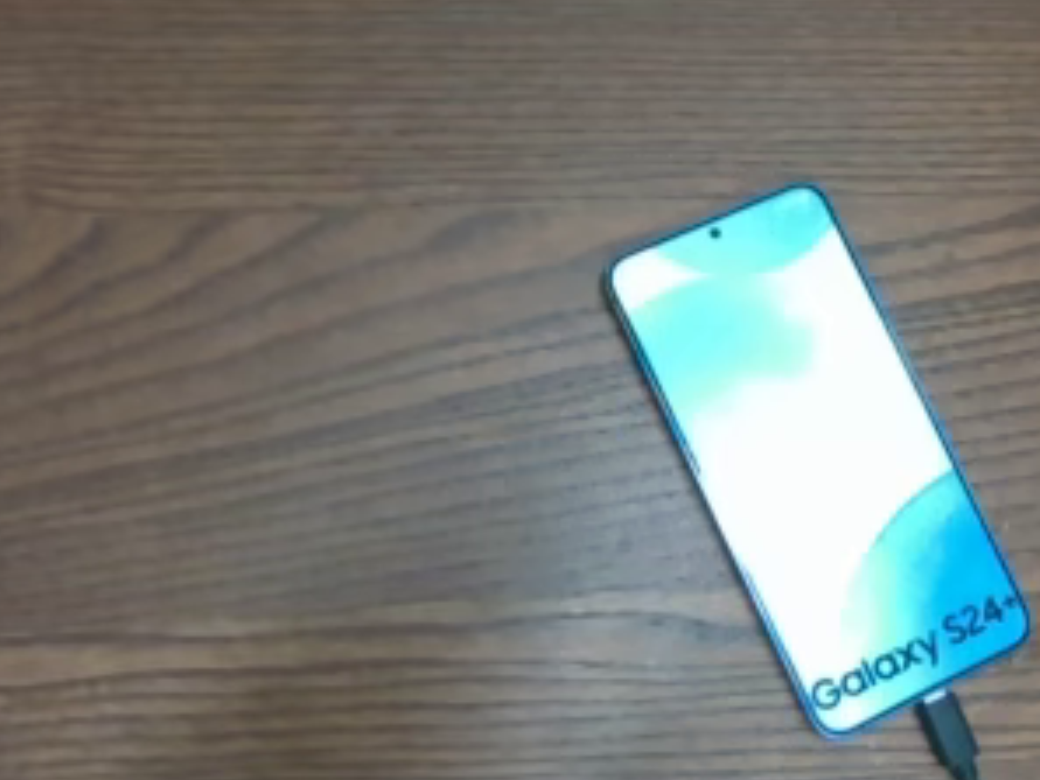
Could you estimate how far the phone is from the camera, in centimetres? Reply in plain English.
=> The camera is 34.3 cm from the phone.
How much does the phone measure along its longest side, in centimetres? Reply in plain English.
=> Roughly 15.6 cm at its longest.
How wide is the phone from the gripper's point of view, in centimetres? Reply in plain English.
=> My estimate is 7.5 cm.
